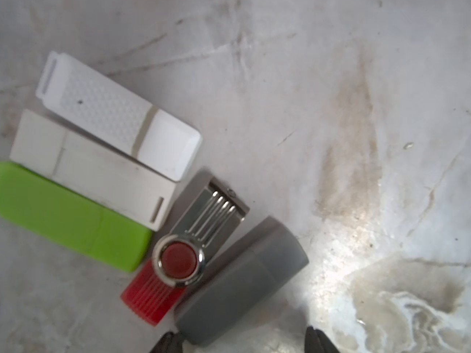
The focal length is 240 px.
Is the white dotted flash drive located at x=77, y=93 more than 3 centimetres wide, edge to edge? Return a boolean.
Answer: false
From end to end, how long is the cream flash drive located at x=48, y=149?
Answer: 5 centimetres
